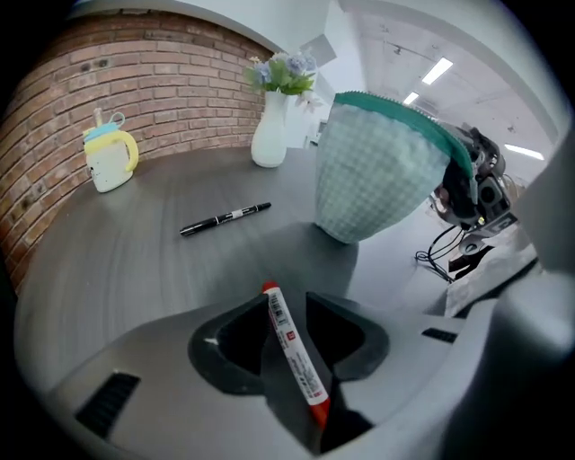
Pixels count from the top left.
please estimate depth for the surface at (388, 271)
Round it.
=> approximately 17 cm
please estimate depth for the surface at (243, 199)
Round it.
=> approximately 24 cm
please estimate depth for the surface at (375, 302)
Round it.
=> approximately 14 cm
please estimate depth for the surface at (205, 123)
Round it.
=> approximately 58 cm
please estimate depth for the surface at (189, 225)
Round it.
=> approximately 17 cm
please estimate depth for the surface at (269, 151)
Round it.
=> approximately 34 cm
